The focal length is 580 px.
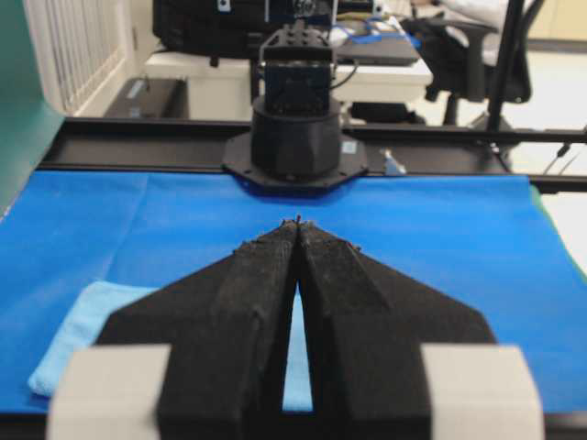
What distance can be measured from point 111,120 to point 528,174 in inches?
25.40

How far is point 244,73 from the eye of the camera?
149.6cm

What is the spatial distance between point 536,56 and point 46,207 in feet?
13.773

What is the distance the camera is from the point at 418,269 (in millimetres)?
638

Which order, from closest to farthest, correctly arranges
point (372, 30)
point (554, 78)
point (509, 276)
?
point (509, 276) → point (372, 30) → point (554, 78)

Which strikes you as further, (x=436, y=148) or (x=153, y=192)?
(x=436, y=148)

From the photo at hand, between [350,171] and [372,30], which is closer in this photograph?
[350,171]

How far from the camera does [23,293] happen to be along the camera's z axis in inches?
23.35

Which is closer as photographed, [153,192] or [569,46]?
[153,192]

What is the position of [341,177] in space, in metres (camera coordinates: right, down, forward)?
(0.078, -0.053, 0.785)

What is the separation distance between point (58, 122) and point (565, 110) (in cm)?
311.7

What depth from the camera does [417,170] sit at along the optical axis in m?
0.851

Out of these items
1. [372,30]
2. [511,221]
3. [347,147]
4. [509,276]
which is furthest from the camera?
[372,30]

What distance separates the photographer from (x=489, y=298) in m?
0.597

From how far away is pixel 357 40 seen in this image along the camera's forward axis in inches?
58.69

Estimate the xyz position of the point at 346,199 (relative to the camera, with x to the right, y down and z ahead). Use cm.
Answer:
(8.2, -2.2, 76.3)

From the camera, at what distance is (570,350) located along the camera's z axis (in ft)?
1.757

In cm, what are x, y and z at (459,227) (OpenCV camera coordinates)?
(21.4, 1.4, 70.8)

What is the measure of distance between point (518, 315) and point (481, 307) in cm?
3.6

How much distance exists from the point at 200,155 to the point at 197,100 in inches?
27.13

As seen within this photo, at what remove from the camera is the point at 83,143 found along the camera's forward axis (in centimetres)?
91.2

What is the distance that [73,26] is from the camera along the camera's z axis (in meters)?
1.324

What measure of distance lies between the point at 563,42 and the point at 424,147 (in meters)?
3.968
